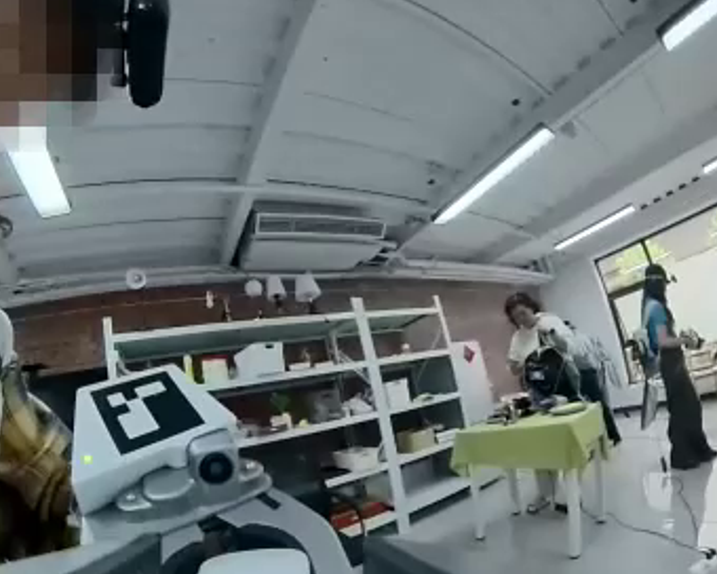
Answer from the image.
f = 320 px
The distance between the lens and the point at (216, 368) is 196.5 centimeters.
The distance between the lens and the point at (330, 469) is 220.4 centimeters.
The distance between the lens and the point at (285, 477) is 180.9 centimeters.
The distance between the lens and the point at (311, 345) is 299.7 centimeters.
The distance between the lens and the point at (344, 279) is 358.6 centimeters.
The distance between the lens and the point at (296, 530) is 12.2 centimeters.
